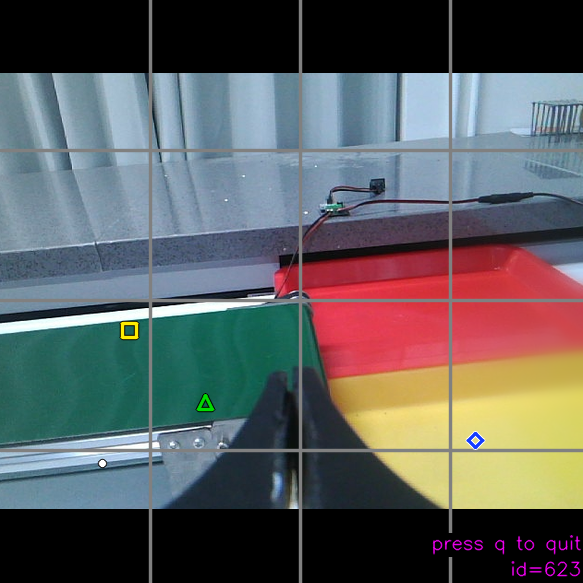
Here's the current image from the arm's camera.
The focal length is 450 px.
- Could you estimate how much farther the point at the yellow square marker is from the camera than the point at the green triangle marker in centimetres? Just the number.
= 9.7
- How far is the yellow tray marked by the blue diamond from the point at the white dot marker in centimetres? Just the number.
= 26.3
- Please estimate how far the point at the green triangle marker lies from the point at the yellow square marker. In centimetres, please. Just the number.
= 13.5
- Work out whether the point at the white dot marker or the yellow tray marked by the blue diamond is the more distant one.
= yellow tray marked by the blue diamond
